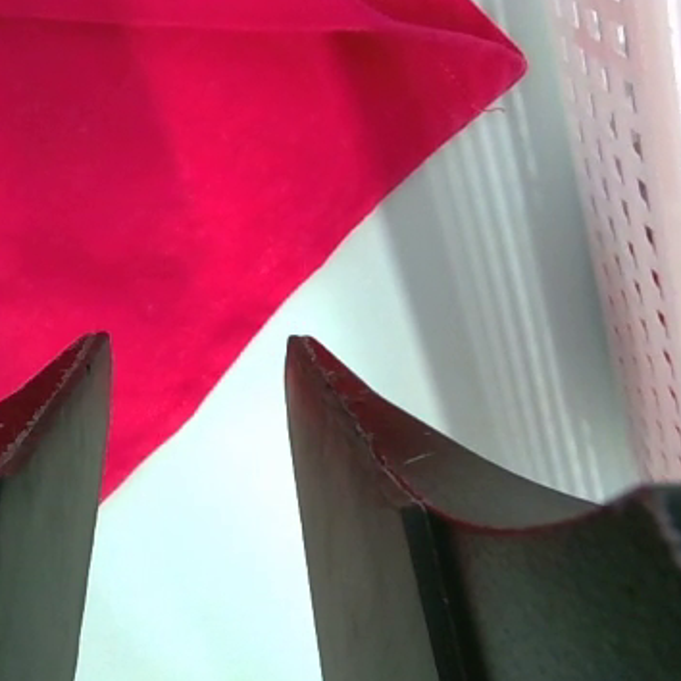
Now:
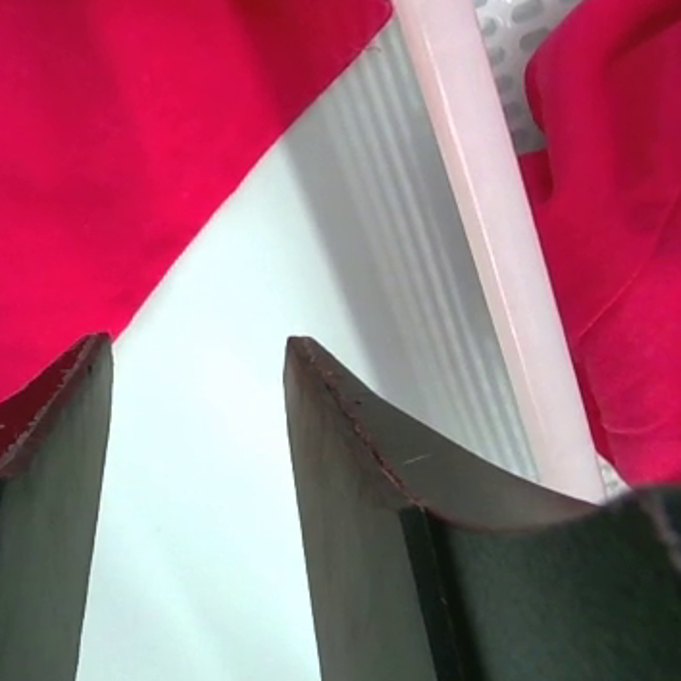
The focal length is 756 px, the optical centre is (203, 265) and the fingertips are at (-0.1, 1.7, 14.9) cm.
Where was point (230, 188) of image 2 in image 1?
[316, 262]
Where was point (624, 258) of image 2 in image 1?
out of view
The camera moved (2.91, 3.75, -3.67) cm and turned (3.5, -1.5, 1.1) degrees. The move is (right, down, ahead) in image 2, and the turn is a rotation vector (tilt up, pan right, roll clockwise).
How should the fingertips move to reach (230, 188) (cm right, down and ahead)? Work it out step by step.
In image 1: (316, 262)
Lens distortion: small
Corrected for the turn = (316, 262) rotated by (-3.5, 1.5, -1.1) degrees = (337, 306)
Parallax in y = 306 - 188 = 118 px
Pixels from centre = 306 - 265 = 41 px
Depth = (focal length * move down - pixels from centre * move ahead) / parallax = (756 * 3.75 - 41 * (-3.67)) / 118 = (2835 - (-150.47)) / 118 = 2985.47 / 118 = 25.3 cm
Right of the camera = (x - centre x) * depth / focal length = (230 - 203) * 25.3 / 756 = 0.9 cm
Down from the camera = (y - centre y) * depth / focal length = (188 - 265) * 25.3 / 756 = -2.6 cm
From the fingertips = (right, down, depth) - fingertips = (0.9, -2.6, 25.3) - (-0.1, 1.7, 14.9) = (1.0, -4.3, 10.4) cm
Between the fingers? no
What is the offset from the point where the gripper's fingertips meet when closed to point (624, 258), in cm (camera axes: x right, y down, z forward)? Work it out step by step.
In image 1: out of view, so can't triangulate
Depth ≈ 19.2 cm
Right of the camera = (x - centre x) * depth / focal length = (624 - 203) * 19.2 / 756 = 10.7 cm
Down from the camera = (y - centre y) * depth / focal length = (258 - 265) * 19.2 / 756 = -0.2 cm
From the fingertips = (right, down, depth) - fingertips = (10.7, -0.2, 19.2) - (-0.1, 1.7, 14.9) = (10.8, -1.9, 4.3) cm
Between the fingers? no
